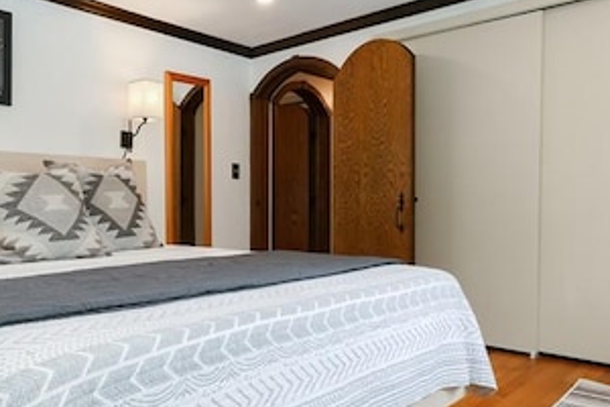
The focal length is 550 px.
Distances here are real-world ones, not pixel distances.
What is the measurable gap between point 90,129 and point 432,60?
242cm

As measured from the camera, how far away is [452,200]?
160 inches

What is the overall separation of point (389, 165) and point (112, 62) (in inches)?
80.7

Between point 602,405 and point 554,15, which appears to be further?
point 554,15

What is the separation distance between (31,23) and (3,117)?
640mm

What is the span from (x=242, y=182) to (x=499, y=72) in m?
2.15

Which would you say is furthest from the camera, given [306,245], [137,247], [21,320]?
[306,245]

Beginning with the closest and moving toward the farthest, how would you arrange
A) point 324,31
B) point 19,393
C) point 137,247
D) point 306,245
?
point 19,393 → point 137,247 → point 324,31 → point 306,245

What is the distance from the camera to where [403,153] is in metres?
3.87

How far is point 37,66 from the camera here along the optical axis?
10.5ft

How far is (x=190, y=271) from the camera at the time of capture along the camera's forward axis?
198 cm

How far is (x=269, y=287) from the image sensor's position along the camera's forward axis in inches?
72.6

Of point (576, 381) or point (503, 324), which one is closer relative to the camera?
point (576, 381)

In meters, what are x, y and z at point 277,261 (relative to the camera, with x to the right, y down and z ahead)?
(-0.14, 0.25, 2.38)

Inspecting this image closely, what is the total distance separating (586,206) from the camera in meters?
3.64

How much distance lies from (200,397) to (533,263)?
118 inches

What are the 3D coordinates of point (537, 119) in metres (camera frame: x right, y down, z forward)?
(1.35, -0.51, 3.76)

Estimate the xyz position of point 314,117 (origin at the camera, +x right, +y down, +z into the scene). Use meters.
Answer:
(0.03, -1.00, 6.55)

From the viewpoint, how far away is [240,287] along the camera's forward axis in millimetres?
1728

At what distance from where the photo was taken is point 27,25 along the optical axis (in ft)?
10.3

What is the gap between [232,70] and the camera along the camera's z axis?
15.9 ft

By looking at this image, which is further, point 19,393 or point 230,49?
point 230,49

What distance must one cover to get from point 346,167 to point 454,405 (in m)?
1.90
